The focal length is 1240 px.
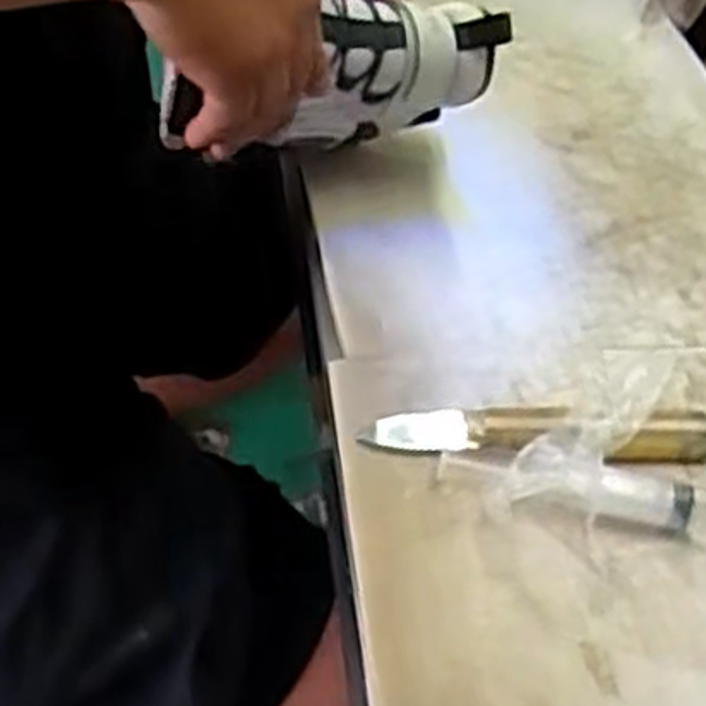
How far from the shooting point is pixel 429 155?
77.4 centimetres

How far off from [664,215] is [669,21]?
25.0cm

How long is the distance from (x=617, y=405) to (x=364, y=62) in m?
0.226

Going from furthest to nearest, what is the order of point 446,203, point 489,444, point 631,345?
point 446,203, point 631,345, point 489,444

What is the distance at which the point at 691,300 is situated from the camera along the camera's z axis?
0.697 metres

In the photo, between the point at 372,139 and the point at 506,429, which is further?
the point at 372,139

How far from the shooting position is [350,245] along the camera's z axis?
70.2cm

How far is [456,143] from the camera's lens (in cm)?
79.8

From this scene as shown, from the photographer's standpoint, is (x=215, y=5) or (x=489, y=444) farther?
(x=489, y=444)

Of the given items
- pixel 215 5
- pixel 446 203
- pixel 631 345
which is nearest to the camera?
pixel 215 5

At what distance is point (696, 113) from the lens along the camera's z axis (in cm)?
84.3

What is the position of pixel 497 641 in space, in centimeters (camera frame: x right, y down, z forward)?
(5.9, 11.8, 51.5)

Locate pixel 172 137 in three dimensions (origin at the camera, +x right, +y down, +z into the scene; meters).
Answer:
(-0.091, -0.109, 0.629)

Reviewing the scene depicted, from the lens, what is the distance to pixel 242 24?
1.652 ft

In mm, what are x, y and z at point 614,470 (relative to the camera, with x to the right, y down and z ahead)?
(118, 53, 561)

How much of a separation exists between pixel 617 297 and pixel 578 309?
30 millimetres

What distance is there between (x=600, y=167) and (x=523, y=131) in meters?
0.061

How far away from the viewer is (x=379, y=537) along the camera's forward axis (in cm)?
55.4

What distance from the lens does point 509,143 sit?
816 millimetres

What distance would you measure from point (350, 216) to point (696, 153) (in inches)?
9.83

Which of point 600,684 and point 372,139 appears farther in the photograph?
point 372,139

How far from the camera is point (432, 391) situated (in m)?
0.611

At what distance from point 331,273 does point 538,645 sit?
0.833 feet
